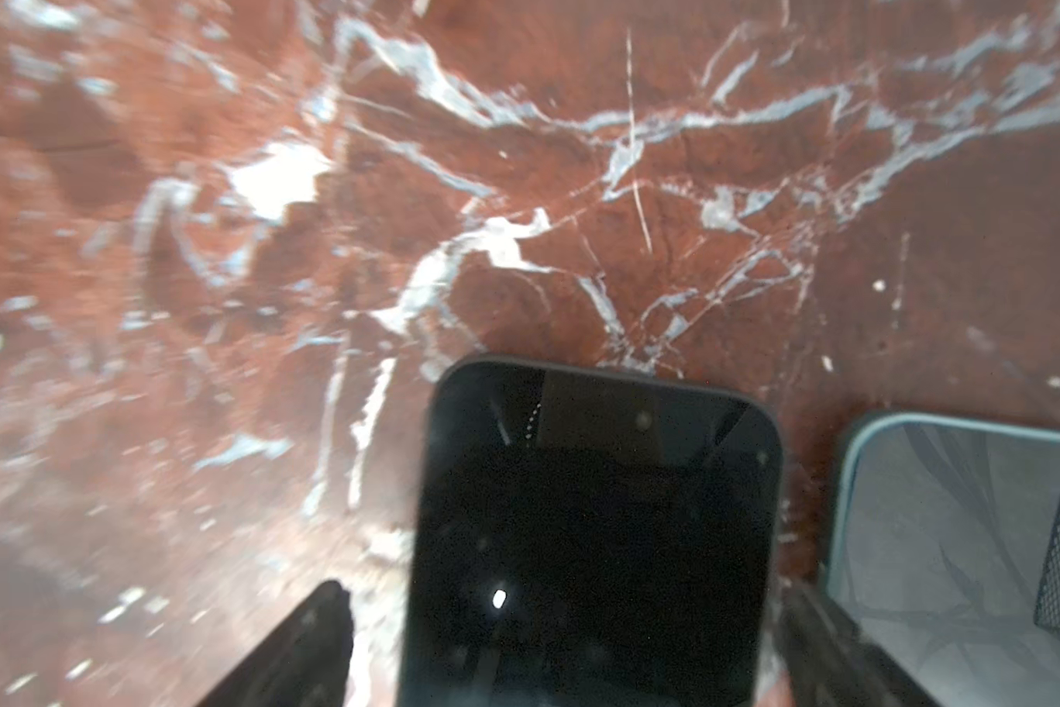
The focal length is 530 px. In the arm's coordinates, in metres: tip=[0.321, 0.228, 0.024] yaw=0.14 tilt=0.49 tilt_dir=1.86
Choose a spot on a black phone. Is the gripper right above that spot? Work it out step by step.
Black phone: at (591, 546)
Where the gripper would land: (558, 570)
Offset right in the picture ≈ 0.007 m
Offset up in the picture ≈ 0.005 m
Picture right, in the arm's axes = (cos(yaw), sin(yaw)) = (cos(0.14), sin(0.14)) = (0.990, 0.140)
Picture up, in the arm's axes = (-sin(yaw), cos(yaw)) = (-0.140, 0.990)
Move = offset right × picture right + offset up × picture up = 0.007 × (0.990, 0.140) + 0.005 × (-0.140, 0.990) = (0.006, 0.006) m
Goal = tip + move = (0.321, 0.228) + (0.006, 0.006) = (0.327, 0.234) m
Distance to move = √(0.006² + 0.006²) = 0.008 m
Lined up (within 0.02 m)? 0.008 < 0.02, so yes
